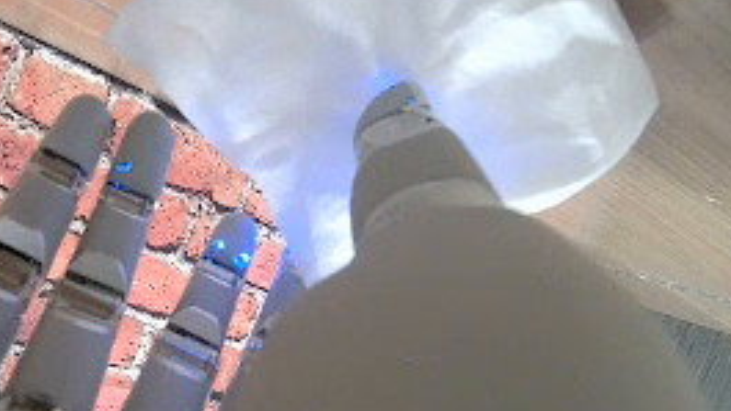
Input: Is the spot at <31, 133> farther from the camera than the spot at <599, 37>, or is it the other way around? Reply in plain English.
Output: Given the spot at <31, 133> and the spot at <599, 37>, the farther one from the lens is the spot at <31, 133>.
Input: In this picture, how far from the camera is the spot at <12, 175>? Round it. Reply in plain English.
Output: The camera's distance to the spot at <12, 175> comes out to 54 cm.
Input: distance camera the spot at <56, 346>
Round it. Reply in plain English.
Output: The camera is separated from the spot at <56, 346> by 10 cm.
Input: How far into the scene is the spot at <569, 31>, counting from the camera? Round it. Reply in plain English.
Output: Looking through the camera, the spot at <569, 31> is about 14 cm away.
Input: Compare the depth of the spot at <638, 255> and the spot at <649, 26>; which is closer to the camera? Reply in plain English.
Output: Looking at the spot at <638, 255> and the spot at <649, 26>, the camera sits closer to the spot at <649, 26>.
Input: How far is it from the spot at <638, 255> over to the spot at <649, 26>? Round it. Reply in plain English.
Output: In the real scene, the spot at <638, 255> and the spot at <649, 26> are separated by 34 cm, point to point.
